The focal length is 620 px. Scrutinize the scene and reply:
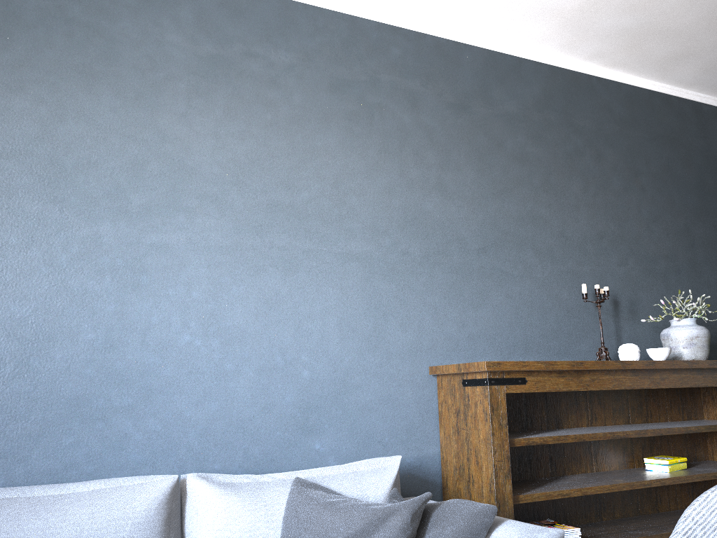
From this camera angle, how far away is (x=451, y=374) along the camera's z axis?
285 cm

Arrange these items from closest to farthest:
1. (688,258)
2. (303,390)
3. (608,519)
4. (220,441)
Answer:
(220,441) < (303,390) < (608,519) < (688,258)

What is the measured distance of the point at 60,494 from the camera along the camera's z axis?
200cm

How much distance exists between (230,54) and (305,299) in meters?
1.17

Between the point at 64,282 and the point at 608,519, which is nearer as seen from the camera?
the point at 64,282

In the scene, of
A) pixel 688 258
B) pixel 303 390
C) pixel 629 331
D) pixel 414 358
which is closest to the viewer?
pixel 303 390

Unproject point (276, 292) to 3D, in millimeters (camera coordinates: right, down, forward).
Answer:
(-359, 60, 2730)

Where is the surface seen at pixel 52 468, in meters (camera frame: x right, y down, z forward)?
(-1.11, 0.69, 2.25)

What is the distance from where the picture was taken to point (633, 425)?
330 centimetres

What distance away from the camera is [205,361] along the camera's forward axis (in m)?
2.55

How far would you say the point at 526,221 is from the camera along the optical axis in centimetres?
341

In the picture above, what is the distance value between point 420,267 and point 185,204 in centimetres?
115

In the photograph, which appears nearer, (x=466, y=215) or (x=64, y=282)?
(x=64, y=282)

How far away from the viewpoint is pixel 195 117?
8.91ft

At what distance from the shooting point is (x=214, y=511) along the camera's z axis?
213 centimetres

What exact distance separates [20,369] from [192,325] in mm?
635

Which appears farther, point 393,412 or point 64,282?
point 393,412

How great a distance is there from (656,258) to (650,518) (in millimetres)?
1508

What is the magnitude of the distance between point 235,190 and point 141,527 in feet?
4.61

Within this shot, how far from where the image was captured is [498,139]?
3.42 meters

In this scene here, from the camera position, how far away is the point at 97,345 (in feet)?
7.84

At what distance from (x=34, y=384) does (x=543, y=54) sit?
3.17 m

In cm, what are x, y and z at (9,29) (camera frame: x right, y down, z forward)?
(-138, -98, 246)
